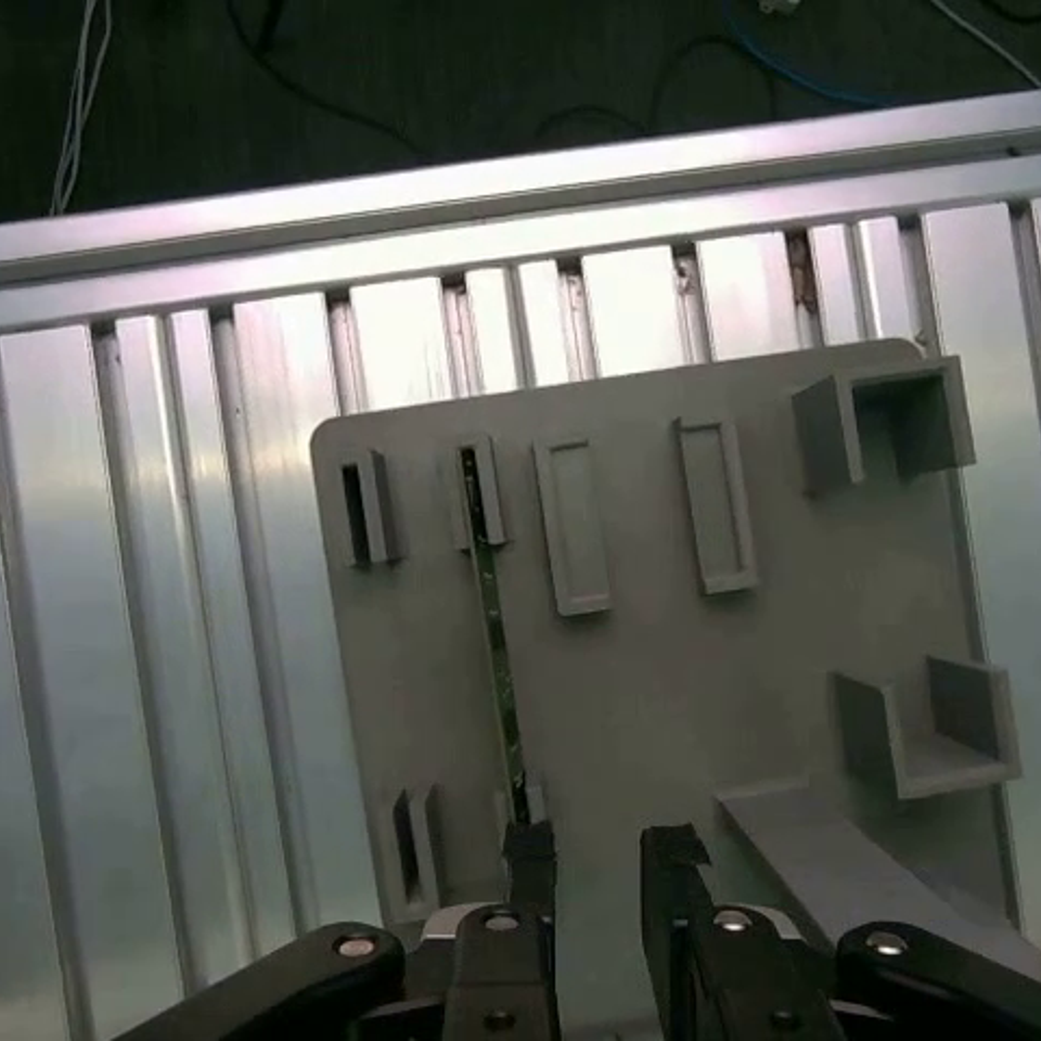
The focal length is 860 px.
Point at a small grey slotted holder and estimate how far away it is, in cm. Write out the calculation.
Location: (725, 541)
Edges: (357, 739), (973, 649)
Span in pixels = √((973 − 357)² + (739 − 649)²) = 623 px
Actual span ≈ 20.6 cm
Depth = focal length × actual span / span in pixels = 860 × 20.6 / 623 = 28.4 cm
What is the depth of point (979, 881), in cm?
28.7
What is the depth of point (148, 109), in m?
1.100
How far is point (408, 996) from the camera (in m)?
0.104
